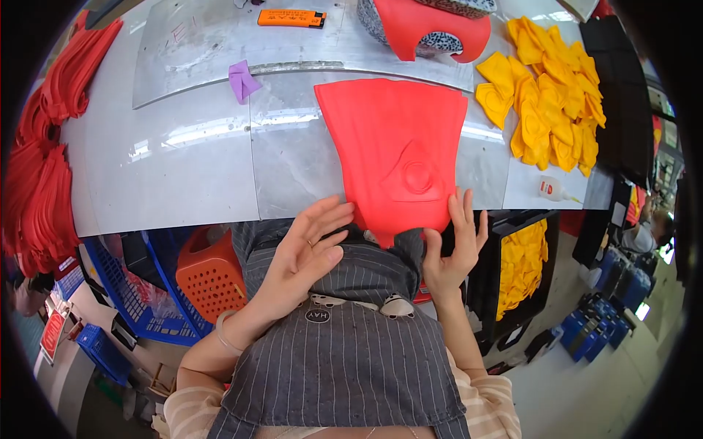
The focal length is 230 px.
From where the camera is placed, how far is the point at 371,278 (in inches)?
13.06

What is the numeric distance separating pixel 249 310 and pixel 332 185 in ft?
0.606

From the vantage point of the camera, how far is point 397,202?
241 mm

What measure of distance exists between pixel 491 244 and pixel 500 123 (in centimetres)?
47.2

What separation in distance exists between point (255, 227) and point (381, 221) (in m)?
0.217

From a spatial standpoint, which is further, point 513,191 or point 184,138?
point 513,191

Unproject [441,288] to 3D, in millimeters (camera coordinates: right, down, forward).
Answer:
(129, 83, 288)

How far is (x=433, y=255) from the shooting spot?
0.908ft

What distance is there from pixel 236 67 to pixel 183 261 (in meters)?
0.723

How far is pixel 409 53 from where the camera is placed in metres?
0.174

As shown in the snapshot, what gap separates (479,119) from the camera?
10.54 inches

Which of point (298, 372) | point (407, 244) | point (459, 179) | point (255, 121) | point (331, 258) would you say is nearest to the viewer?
point (298, 372)

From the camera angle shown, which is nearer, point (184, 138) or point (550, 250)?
point (184, 138)

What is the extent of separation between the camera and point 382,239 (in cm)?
29.0

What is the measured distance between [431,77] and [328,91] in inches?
5.31

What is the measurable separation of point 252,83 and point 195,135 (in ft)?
0.341

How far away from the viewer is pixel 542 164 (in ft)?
0.985

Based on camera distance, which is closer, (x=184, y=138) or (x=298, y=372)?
(x=298, y=372)

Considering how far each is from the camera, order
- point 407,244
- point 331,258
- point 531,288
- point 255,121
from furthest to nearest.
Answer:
point 531,288 > point 407,244 > point 255,121 > point 331,258

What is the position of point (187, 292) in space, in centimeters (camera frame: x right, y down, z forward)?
(-59.8, 23.6, 65.8)

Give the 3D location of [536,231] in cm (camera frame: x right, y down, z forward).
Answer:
(68.5, 0.7, 60.9)

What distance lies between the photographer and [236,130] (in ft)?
0.788

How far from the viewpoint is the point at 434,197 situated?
9.62 inches
